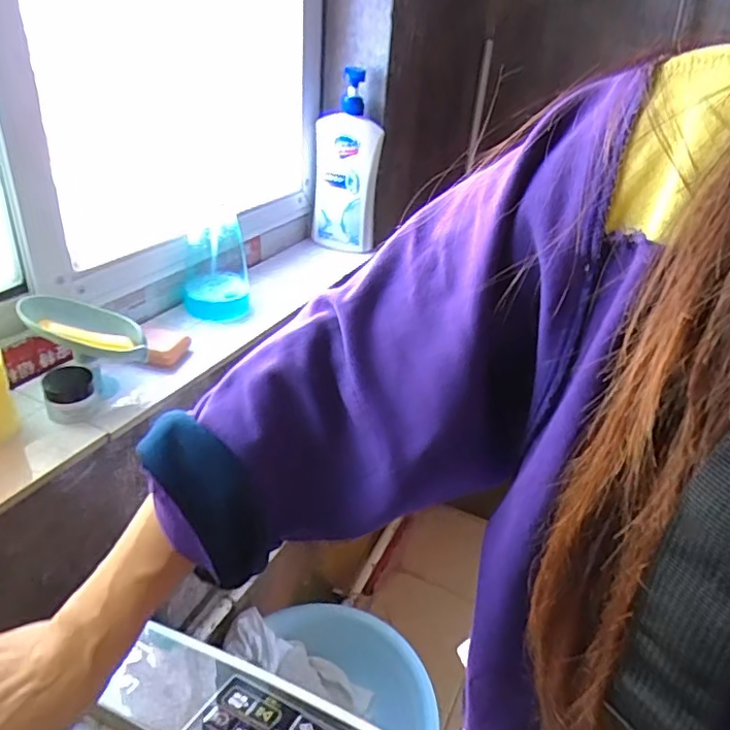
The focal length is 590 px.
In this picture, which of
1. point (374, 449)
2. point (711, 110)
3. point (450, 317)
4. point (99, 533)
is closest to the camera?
point (711, 110)

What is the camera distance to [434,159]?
1.166 m

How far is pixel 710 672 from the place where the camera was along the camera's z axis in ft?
0.545

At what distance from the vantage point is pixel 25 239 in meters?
0.544

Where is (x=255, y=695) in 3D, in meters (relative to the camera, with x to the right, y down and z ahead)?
(-0.076, 0.228, 0.410)

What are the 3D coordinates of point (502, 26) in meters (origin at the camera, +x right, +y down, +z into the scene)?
(0.287, -0.705, 1.236)

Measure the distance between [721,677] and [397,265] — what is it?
0.208m

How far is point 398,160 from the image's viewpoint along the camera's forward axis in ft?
3.338

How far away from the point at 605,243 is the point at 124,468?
1.676ft

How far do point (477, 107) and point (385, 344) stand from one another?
113.7 cm

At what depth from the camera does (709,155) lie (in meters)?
0.182

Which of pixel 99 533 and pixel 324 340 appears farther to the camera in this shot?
pixel 99 533

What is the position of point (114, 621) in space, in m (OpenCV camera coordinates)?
(-0.143, 0.146, 0.339)

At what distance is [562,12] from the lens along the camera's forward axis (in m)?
1.099

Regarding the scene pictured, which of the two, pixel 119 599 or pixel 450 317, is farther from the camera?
pixel 119 599

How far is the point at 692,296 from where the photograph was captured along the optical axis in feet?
0.573

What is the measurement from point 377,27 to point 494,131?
55.0 centimetres

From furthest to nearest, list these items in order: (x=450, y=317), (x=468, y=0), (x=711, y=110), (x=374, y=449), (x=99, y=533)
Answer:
(x=468, y=0) → (x=99, y=533) → (x=374, y=449) → (x=450, y=317) → (x=711, y=110)

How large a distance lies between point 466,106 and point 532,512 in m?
1.132

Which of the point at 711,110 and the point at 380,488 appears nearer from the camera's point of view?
the point at 711,110

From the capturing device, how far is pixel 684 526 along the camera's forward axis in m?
0.168

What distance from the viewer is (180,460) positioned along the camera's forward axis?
337 mm

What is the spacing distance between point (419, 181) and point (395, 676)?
85.2 centimetres
